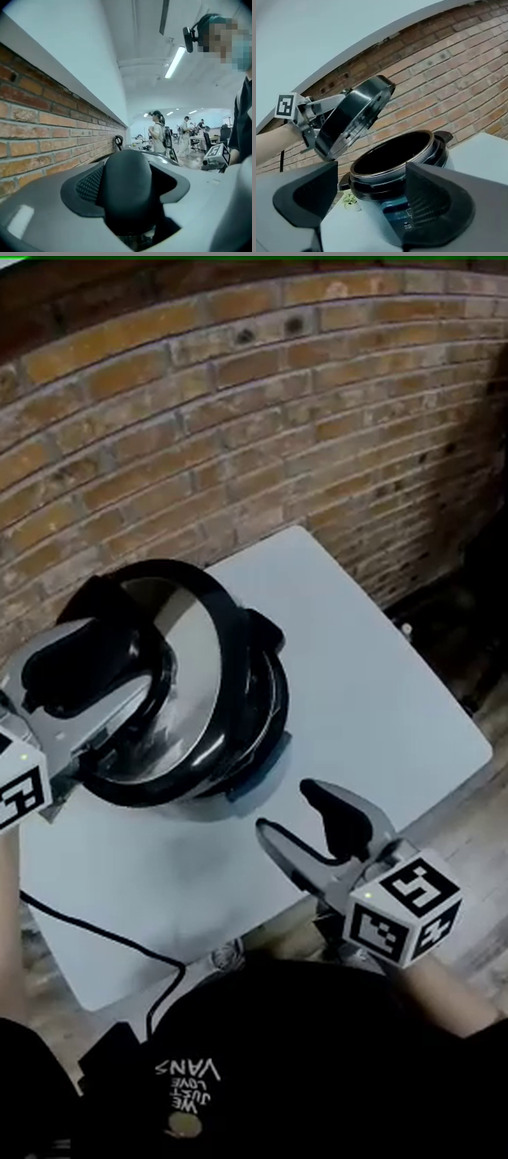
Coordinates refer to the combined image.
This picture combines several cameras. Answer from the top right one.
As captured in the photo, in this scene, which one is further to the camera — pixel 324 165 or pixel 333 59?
pixel 333 59

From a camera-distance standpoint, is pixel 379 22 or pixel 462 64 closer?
pixel 379 22

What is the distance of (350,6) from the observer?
412 millimetres

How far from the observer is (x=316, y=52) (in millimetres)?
490

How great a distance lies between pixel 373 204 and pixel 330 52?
64.2 centimetres

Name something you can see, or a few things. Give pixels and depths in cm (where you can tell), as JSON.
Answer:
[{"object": "lid", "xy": [348, 117], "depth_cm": 15.6}, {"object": "open pot", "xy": [397, 159]}]

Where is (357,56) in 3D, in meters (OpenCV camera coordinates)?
(-0.136, -0.408, 0.587)

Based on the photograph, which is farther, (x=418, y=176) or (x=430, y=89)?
(x=430, y=89)

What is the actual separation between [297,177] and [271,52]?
46.55 inches

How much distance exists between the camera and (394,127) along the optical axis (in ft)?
2.002

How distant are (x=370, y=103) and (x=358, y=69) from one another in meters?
0.539

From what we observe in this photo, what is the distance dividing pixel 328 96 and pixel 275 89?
0.438m

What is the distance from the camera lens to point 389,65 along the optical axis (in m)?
0.566

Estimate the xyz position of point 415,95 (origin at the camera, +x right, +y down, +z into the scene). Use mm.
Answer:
(175, -153, 566)

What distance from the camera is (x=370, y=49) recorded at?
0.566m

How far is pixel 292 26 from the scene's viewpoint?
1.636 feet

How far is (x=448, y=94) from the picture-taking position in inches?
20.93

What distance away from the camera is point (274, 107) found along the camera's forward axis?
62.3cm
